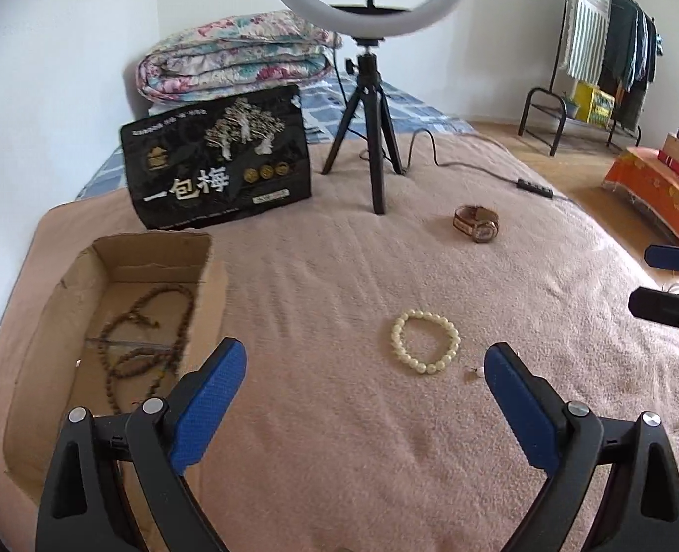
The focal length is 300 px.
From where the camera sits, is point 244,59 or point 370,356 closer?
point 370,356

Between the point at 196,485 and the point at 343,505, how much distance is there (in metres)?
0.100

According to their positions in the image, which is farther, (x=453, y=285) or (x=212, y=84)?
(x=212, y=84)

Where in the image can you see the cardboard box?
(103, 321)

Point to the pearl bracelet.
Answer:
[425, 341]

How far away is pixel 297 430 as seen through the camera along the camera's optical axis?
0.642 ft

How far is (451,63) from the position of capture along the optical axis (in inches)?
55.43

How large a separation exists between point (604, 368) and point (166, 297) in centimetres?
44.3

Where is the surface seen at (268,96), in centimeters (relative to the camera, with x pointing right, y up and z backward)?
(-8.9, 21.3, -31.3)

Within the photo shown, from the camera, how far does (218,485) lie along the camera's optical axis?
0.533ft

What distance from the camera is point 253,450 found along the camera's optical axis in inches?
7.23

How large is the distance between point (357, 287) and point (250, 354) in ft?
0.386

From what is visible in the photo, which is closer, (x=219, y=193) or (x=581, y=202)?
(x=219, y=193)

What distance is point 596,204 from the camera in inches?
41.26

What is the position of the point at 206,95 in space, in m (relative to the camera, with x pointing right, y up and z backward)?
(-0.478, 0.612, -0.847)

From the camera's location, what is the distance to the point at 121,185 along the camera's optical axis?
1.585 feet

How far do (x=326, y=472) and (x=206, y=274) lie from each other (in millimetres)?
164

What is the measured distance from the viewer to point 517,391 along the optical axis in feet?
0.251

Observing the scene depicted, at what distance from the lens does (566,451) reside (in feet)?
0.156
